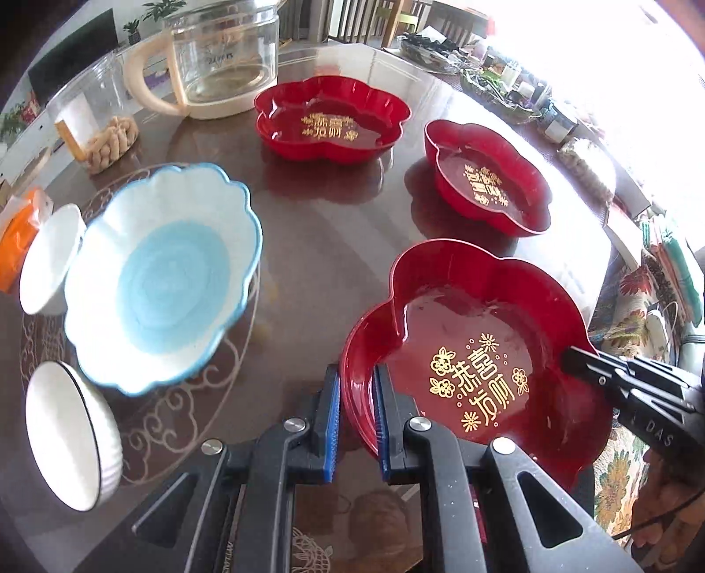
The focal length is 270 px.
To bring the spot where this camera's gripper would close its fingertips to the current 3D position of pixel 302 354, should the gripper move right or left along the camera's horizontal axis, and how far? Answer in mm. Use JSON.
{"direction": "left", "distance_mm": 39}

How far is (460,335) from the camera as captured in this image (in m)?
0.165

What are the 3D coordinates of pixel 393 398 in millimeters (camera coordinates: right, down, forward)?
(13, 34, 92)

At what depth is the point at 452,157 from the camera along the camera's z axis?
0.284 metres

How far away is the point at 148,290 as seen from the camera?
175mm

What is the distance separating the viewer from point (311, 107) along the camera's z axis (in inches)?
10.89

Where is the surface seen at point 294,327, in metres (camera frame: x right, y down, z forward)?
(-0.046, 0.018, 0.196)

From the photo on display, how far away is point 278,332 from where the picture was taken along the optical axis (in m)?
0.193

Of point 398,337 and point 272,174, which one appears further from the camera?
point 272,174

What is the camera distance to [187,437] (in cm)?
15.4

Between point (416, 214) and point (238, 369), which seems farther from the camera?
point (416, 214)

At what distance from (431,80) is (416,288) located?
1.647ft

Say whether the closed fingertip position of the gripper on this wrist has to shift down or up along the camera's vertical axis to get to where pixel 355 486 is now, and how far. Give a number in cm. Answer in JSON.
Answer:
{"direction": "down", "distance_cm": 9.7}

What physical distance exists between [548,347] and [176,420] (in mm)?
284

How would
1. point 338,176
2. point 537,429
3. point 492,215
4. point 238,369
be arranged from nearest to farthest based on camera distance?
point 537,429
point 238,369
point 492,215
point 338,176

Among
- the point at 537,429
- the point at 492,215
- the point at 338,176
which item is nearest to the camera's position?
the point at 537,429

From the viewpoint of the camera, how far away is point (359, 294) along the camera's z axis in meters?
0.213

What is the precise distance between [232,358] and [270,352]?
0.030 metres

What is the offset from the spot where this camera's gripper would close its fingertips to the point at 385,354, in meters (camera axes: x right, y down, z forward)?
(0.016, -0.006, 0.021)

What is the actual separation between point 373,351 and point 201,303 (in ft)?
0.436

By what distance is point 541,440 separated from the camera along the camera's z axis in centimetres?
13.0

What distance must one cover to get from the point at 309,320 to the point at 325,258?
5.4cm

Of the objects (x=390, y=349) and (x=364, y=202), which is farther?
(x=364, y=202)

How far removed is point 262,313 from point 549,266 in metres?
0.311

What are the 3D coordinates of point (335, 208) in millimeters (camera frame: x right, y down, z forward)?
(-19, -87, 238)

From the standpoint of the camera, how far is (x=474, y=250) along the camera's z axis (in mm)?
169

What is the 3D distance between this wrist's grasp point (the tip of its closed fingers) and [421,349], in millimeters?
48
